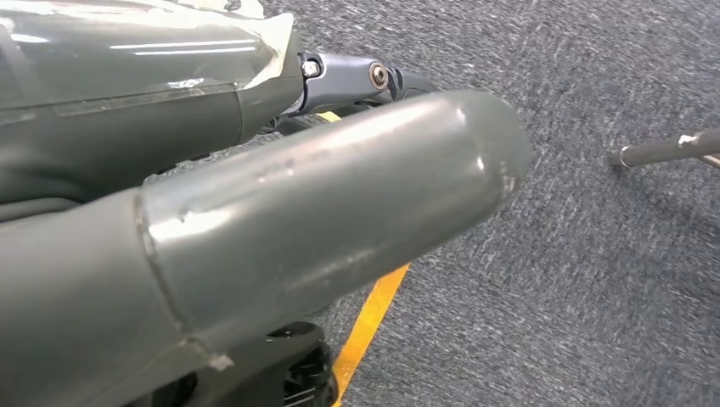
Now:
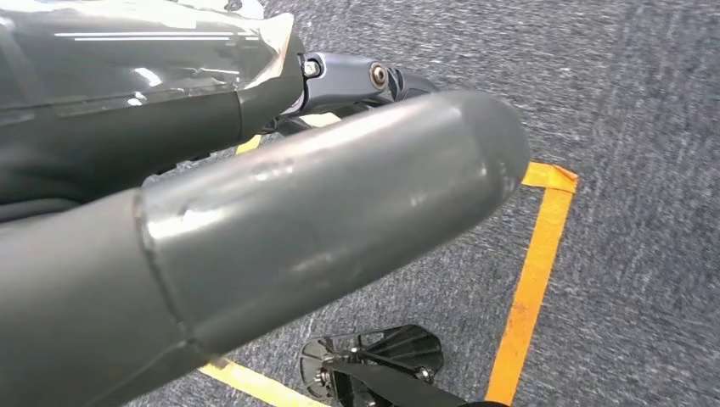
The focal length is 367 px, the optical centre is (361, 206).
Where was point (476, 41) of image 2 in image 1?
[399, 17]
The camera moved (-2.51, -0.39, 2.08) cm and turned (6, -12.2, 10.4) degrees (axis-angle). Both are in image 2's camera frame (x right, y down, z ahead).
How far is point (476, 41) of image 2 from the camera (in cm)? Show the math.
In image 1: (399, 17)
Lens distortion: small
Corrected for the turn = (399, 17) rotated by (-6, 12.2, -10.4) degrees = (445, 47)
Disparity in x = 445 - 476 = -31 px
Pixels from centre = 445 - 361 = 84 px
Depth = (focal length · move right - pixels from centre · move ahead) / disparity = (367 · (-2.51) - 84 · 2.08) / (-31) = (-921.17 - 174.72) / (-31) = -1095.89 / (-31) = 35.4 cm
